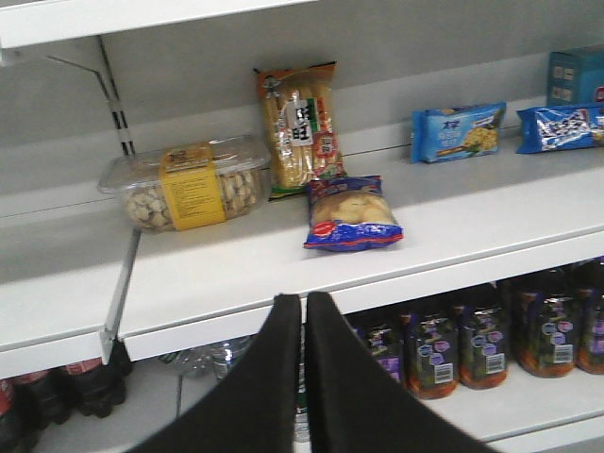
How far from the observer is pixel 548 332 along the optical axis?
69.2 centimetres

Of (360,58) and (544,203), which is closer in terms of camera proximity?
(544,203)

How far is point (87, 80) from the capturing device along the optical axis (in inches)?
27.92

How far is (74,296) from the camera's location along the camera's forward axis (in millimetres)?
563

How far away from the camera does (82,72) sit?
2.295 ft

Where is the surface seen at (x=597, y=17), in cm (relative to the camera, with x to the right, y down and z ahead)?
(52.7, -34.9, 83.6)

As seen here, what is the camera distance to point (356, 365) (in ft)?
0.269

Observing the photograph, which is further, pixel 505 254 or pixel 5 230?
pixel 5 230

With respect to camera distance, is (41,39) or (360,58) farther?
(360,58)

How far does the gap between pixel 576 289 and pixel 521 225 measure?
21.1 cm

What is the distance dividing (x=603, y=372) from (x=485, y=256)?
1.177 ft

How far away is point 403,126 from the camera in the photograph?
0.838 metres

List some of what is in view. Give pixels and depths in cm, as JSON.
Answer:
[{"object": "shelf", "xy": [491, 217], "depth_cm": 60.0}, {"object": "blue snack bag", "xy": [351, 212], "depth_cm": 58.3}]

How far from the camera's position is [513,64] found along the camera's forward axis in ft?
2.746

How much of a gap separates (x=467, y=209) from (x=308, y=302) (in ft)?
1.846

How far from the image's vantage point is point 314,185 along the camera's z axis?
0.705 m

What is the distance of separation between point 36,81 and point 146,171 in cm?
22.2

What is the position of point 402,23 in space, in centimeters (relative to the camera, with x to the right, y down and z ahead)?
(16.3, -31.0, 76.6)
